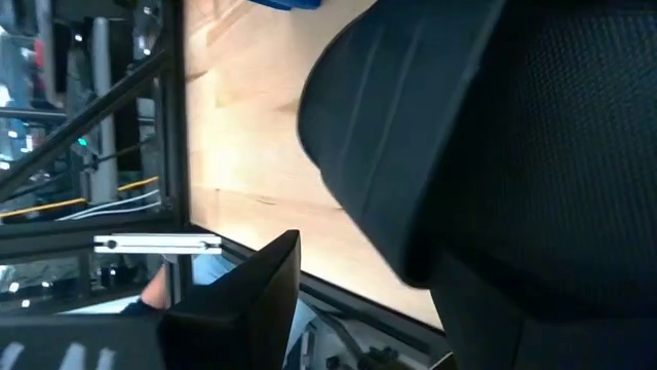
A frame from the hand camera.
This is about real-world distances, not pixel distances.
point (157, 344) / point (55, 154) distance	43.4 cm.
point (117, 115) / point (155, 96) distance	25.6 cm.
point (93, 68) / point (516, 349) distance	85.1 cm.
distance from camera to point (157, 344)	3.6 cm.
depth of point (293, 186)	25.0 cm.
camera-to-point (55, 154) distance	35.8 cm.
